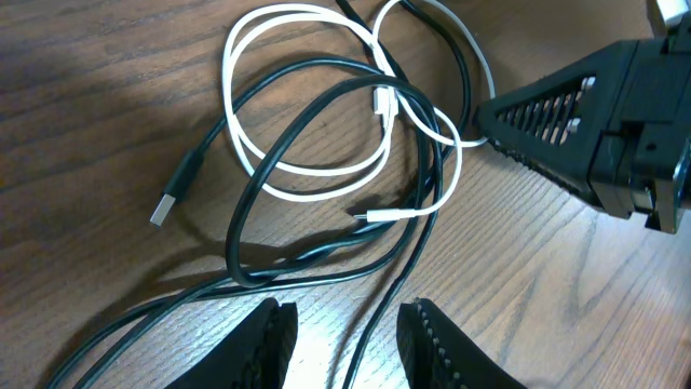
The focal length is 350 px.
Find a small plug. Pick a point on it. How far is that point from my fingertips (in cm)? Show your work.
Where the fingertips would meet: pixel (344, 319), depth ≈ 9.5 cm
Small plug: pixel (176, 188), depth ≈ 15.0 cm
Forward = object depth - fingertip depth = 15.0 - 9.5 = 5.5 cm
Right of the fingertips ≈ -7.3 cm
Down from the fingertips ≈ -3.6 cm
Distance = √(forward² + right² + down²) = √(5.5² + (-7.3)² + (-3.6)²) = 9.8 cm
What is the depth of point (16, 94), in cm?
13.2
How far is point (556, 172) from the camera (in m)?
0.159
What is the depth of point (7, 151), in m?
0.129
